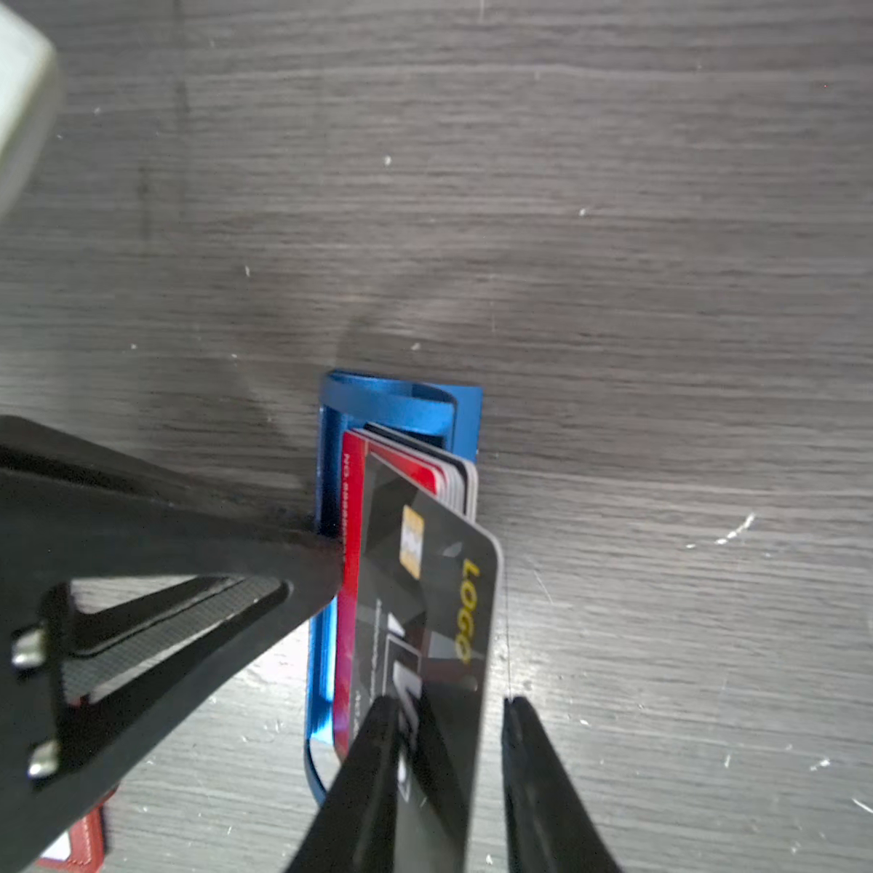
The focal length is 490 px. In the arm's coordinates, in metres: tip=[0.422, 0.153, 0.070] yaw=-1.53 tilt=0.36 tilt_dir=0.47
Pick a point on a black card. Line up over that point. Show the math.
Black card: at (431, 603)
Where the gripper would land: (470, 718)
Error right in the picture ≈ -0.008 m
Error up in the picture ≈ 0.022 m
Picture right, in the arm's axes = (cos(yaw), sin(yaw)) = (cos(-1.53), sin(-1.53)) = (0.041, -0.999)
Picture up, in the arm's axes = (-sin(yaw), cos(yaw)) = (0.999, 0.041)
Move = error right × picture right + error up × picture up = -0.008 × (0.041, -0.999) + 0.022 × (0.999, 0.041) = (0.022, 0.009) m
Goal = tip + move = (0.422, 0.153) + (0.022, 0.009) = (0.444, 0.162) m
Length of the move = √(0.022² + 0.009²) = 0.024 m
Already lined up (within 0.02 m)? 0.024 ≥ 0.02, so no
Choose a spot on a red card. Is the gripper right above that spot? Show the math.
Red card: at (351, 603)
Where the gripper would land: (470, 718)
Error right in the picture ≈ -0.034 m
Error up in the picture ≈ 0.008 m
Picture right, in the arm's axes = (cos(yaw), sin(yaw)) = (cos(-1.53), sin(-1.53)) = (0.041, -0.999)
Picture up, in the arm's axes = (-sin(yaw), cos(yaw)) = (0.999, 0.041)
Move = error right × picture right + error up × picture up = -0.034 × (0.041, -0.999) + 0.008 × (0.999, 0.041) = (0.007, 0.034) m
Goal = tip + move = (0.422, 0.153) + (0.007, 0.034) = (0.429, 0.187) m
Length of the move = √(0.007² + 0.034²) = 0.035 m
Lined up (within 0.02 m)? 0.035 ≥ 0.02, so no
